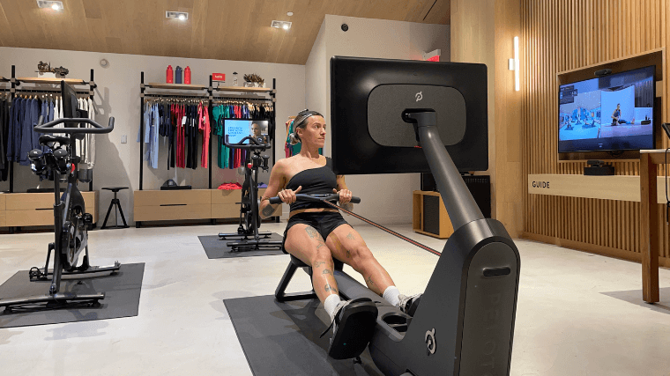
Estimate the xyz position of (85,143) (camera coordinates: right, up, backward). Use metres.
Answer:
(-3.48, 0.63, -6.56)

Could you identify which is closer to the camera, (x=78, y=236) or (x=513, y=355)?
(x=513, y=355)

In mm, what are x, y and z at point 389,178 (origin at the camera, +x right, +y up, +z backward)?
(820, 147, -7105)

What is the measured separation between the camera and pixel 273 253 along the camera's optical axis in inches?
182

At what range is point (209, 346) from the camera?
2.13 meters

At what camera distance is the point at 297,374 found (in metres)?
1.78

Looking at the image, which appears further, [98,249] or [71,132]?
[98,249]

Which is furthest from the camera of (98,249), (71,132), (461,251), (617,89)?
(98,249)

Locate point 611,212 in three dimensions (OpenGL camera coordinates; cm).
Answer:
(252, -23, -428)

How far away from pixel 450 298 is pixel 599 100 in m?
3.93

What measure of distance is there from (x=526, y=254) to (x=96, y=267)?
374cm

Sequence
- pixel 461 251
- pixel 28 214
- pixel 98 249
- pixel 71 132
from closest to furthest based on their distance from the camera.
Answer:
pixel 461 251 < pixel 71 132 < pixel 98 249 < pixel 28 214

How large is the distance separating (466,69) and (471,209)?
1.60 ft

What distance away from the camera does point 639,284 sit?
3.21 metres

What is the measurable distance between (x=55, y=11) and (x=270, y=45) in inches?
114

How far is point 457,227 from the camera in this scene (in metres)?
1.16

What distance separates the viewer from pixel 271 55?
24.9ft

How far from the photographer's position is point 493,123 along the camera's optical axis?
17.7 feet

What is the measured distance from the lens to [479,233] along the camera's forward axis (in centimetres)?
111

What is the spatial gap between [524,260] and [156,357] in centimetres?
323

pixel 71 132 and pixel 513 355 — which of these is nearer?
pixel 513 355

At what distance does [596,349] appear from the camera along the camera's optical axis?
6.76ft

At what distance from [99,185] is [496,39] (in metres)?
5.91
